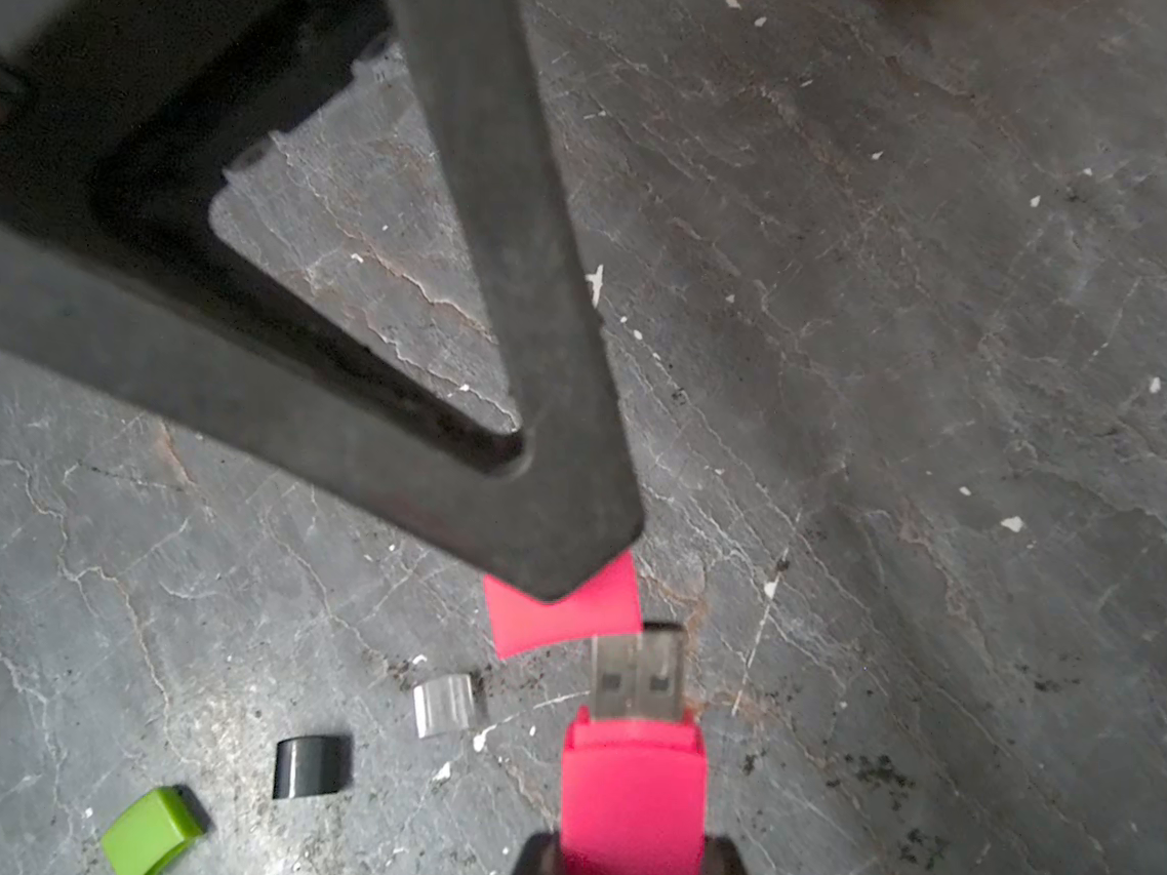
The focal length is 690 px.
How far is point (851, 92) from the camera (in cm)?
26.3
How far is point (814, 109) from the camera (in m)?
0.261
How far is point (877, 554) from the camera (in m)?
0.212
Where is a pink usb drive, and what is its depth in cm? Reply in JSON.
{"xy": [634, 753], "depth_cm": 8.5}
